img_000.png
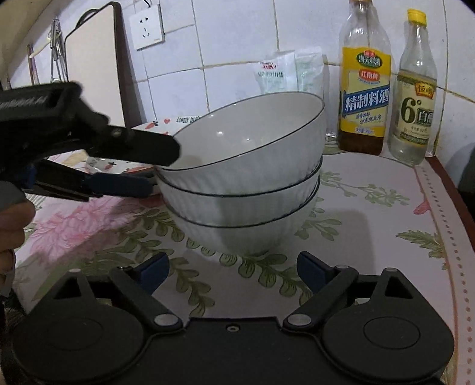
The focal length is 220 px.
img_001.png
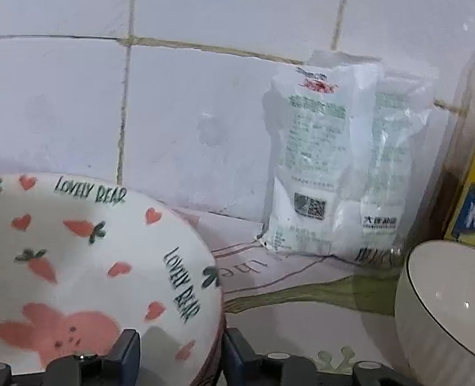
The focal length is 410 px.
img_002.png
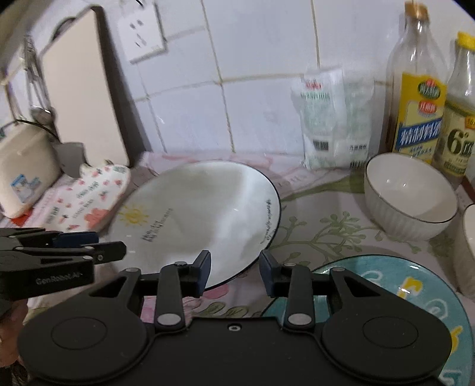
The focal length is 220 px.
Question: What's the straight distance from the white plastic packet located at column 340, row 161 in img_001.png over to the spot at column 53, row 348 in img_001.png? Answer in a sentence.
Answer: The spot at column 53, row 348 in img_001.png lies at a distance from the white plastic packet located at column 340, row 161 in img_001.png of about 8.2 in.

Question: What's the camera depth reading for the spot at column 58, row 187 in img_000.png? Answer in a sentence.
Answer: The distance between the lens and the spot at column 58, row 187 in img_000.png is 5.4 in.

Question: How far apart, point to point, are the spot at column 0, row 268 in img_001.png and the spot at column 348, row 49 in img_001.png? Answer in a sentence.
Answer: The vector from the spot at column 0, row 268 in img_001.png to the spot at column 348, row 49 in img_001.png has a length of 10.6 in.

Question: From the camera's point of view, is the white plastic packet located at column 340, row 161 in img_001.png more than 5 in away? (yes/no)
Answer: yes

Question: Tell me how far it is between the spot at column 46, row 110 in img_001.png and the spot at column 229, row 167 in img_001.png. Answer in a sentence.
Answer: Going straight from the spot at column 46, row 110 in img_001.png to the spot at column 229, row 167 in img_001.png covers 6.4 in.

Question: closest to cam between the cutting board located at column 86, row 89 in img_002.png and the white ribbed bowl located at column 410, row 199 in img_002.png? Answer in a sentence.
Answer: Comparing the cutting board located at column 86, row 89 in img_002.png with the white ribbed bowl located at column 410, row 199 in img_002.png, the nearer to the camera is the white ribbed bowl.

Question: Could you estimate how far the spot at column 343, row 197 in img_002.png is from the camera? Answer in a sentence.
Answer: The z-distance from the camera to the spot at column 343, row 197 in img_002.png is 10.1 in.

